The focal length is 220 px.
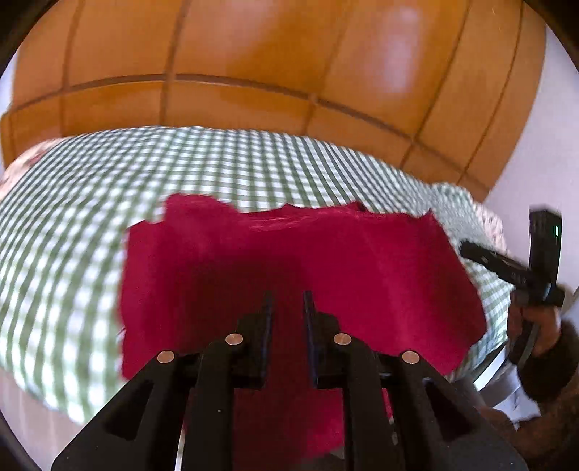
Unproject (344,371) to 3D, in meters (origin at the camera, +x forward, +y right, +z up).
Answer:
(0.063, 0.017, -0.042)

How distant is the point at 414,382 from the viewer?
53mm

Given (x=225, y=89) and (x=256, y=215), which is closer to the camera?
(x=256, y=215)

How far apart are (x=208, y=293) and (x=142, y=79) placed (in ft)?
1.857

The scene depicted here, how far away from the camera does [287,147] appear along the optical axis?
51.3 cm

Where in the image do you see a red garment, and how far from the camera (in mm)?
(289,261), 255 mm

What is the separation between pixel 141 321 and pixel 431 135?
916 mm

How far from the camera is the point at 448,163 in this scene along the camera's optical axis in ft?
2.398

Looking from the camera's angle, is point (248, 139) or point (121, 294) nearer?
point (121, 294)

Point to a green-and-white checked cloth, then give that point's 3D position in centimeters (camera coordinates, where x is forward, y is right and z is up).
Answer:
[108,188], at (25.5, -28.5, 8.3)

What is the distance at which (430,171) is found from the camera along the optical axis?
0.748m

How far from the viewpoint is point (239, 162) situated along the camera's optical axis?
0.413 meters

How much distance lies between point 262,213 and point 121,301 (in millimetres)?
217

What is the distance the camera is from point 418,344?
0.220m

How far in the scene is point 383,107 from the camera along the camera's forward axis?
54.7 centimetres

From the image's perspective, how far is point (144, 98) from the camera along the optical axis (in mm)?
396

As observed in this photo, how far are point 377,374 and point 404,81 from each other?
74.0 cm

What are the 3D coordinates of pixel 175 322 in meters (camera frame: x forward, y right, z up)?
(0.176, -0.106, -0.073)

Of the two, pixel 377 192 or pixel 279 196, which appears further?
pixel 377 192
